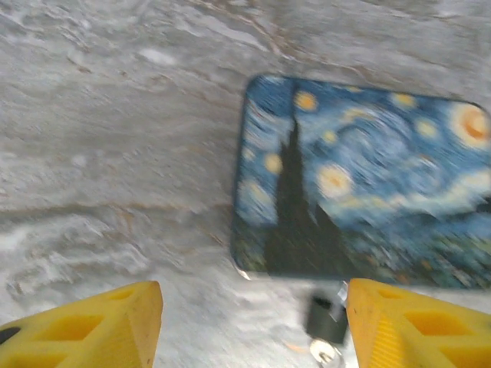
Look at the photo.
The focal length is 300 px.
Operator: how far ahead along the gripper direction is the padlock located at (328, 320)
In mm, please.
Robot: 93
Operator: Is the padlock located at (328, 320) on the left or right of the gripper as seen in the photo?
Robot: right
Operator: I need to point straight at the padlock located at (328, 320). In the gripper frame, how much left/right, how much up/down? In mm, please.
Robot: right: 58 and down: 121
